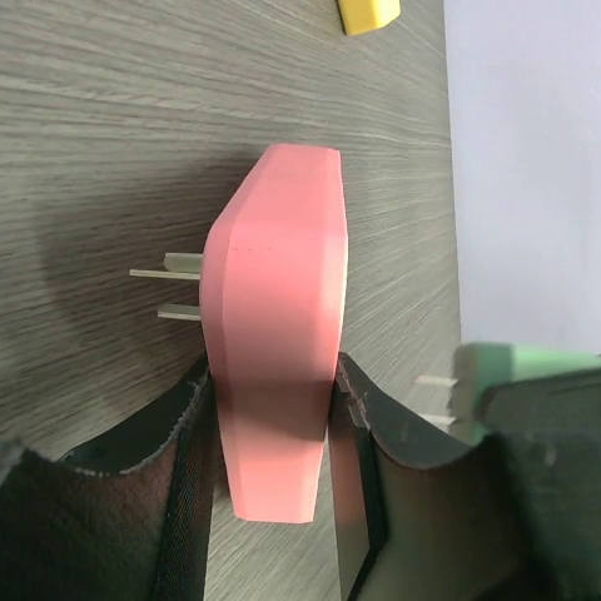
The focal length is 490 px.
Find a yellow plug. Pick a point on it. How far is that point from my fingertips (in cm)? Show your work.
Where the fingertips would meet: at (278, 363), depth ≈ 14.9 cm
Yellow plug: at (358, 21), depth ≈ 28.0 cm
Ahead = object depth - fingertip depth = 28.0 - 14.9 = 13.1 cm
Right of the fingertips ≈ 4.3 cm
Down from the fingertips ≈ -18.0 cm
Straight-line distance = √(ahead² + right² + down²) = √(13.1² + 4.3² + (-18.0)²) = 22.7 cm
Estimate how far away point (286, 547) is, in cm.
23.4
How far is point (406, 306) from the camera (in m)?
0.391
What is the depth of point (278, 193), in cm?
12.8
